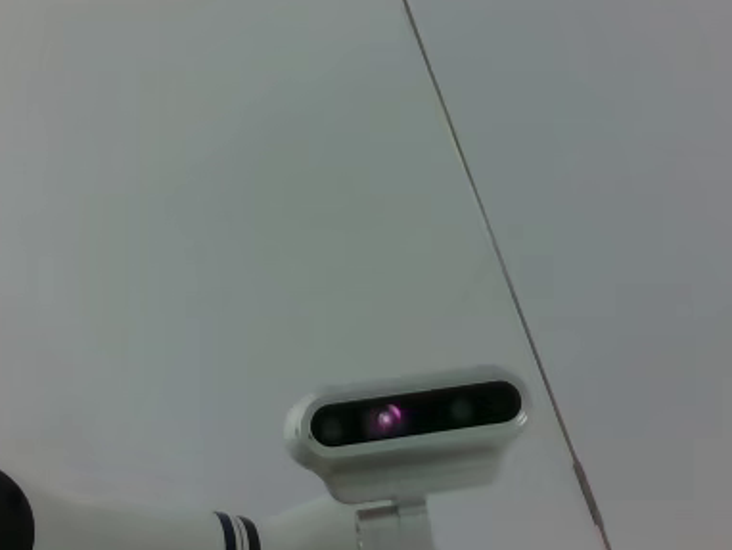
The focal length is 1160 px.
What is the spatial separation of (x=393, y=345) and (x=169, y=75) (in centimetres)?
23.8

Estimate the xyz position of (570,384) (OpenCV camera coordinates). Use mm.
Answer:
(132, 71, 756)

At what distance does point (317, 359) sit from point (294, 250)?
74mm

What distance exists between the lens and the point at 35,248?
0.78 m

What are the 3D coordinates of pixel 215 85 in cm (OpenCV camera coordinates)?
(-10.2, -12.9, 78.4)

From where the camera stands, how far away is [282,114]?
0.78 meters

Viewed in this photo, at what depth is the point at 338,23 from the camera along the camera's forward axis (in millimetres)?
784

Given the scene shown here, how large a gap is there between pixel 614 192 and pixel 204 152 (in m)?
0.27

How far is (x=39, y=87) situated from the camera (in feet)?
2.58

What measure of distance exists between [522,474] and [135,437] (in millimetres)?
254

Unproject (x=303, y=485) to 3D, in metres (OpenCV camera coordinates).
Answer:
(-0.041, 0.138, 0.755)

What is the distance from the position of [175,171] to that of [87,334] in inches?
4.89

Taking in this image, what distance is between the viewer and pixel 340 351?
2.499 ft

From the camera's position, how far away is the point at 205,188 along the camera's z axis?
2.549 feet

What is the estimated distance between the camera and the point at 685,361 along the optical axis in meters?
0.76

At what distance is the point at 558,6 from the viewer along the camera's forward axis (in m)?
0.78

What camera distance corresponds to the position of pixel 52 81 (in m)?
0.79

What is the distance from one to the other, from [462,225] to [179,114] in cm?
20.5
